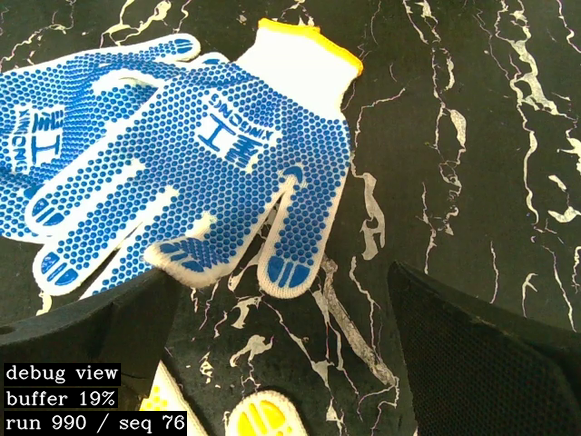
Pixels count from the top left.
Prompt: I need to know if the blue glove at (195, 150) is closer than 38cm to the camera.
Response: Yes.

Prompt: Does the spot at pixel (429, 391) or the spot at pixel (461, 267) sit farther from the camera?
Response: Of the pair the spot at pixel (429, 391) and the spot at pixel (461, 267), the one farther out is the spot at pixel (461, 267).

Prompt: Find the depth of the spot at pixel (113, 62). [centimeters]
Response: The spot at pixel (113, 62) has a depth from the camera of 22.5cm.

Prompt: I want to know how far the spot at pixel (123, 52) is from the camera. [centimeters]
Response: Relative to the camera, the spot at pixel (123, 52) sits at a depth of 24.0cm.

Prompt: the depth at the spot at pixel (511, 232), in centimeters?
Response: Measured from the camera, the spot at pixel (511, 232) is 19.5cm away.

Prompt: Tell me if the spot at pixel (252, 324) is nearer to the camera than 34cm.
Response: Yes.

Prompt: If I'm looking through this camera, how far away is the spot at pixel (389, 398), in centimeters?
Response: Measured from the camera, the spot at pixel (389, 398) is 16.7cm away.

